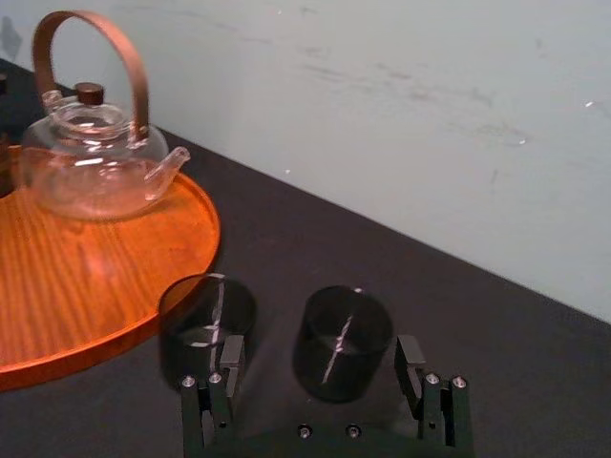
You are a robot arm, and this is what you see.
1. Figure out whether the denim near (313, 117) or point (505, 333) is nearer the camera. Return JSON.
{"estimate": null}
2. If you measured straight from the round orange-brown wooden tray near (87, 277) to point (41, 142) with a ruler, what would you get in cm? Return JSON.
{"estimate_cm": 14.4}
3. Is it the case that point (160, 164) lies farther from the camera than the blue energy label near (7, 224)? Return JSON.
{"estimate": null}
